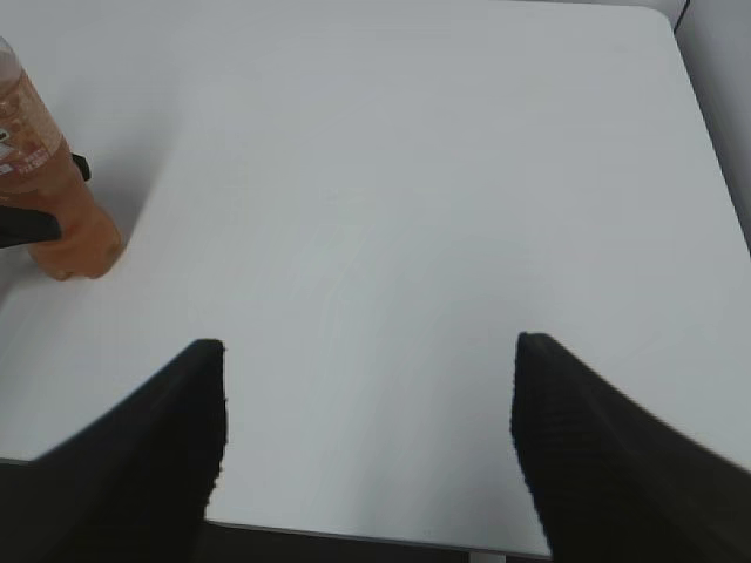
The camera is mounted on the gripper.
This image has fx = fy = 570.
1. sideways offset the bottle located at (58, 212) vs gripper
21.4 centimetres to the left.
2. What's the camera's distance to the bottle located at (58, 212)?
That's 40.5 centimetres.
